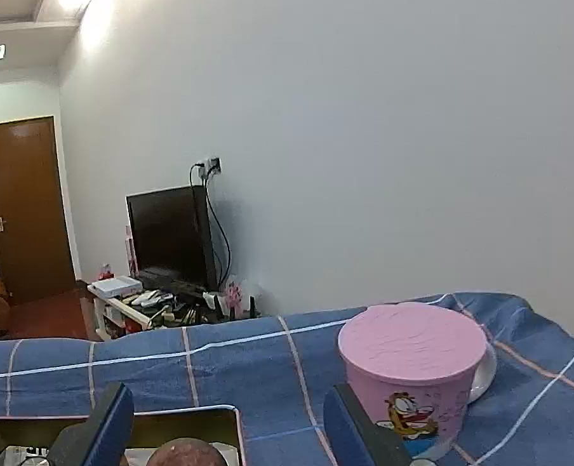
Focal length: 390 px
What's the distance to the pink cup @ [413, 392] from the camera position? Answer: 20.7 centimetres
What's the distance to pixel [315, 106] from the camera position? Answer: 123.1 centimetres
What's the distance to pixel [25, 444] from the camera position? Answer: 21.6 centimetres
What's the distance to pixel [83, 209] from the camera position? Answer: 346.9 centimetres
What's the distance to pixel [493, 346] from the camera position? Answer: 29.5 centimetres
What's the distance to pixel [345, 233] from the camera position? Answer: 121.9 centimetres
